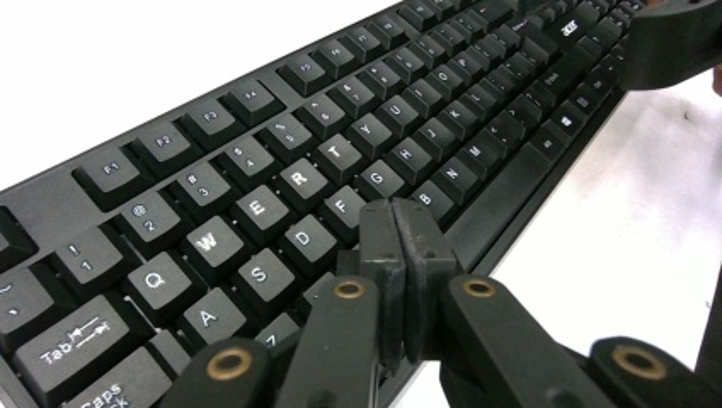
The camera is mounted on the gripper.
The spot at [452, 72] lies at roughly 18.4 centimeters from the camera.
A straight line from the spot at [452, 87] to the spot at [641, 235] would be 12.5 centimeters long.
From the viewpoint of this photo, the spot at [452, 87] is 17.9 centimeters away.
